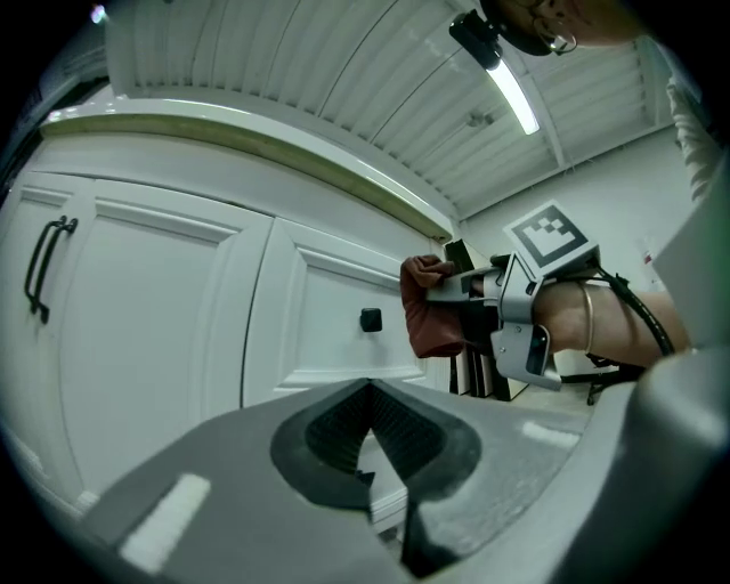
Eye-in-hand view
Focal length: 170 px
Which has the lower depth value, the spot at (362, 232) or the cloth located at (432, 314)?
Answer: cloth located at (432, 314)
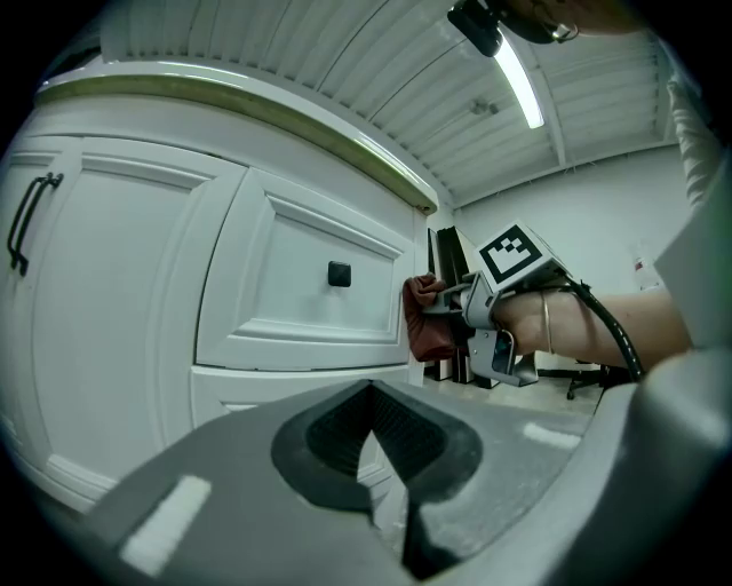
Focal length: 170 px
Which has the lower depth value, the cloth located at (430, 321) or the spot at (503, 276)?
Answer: spot at (503, 276)
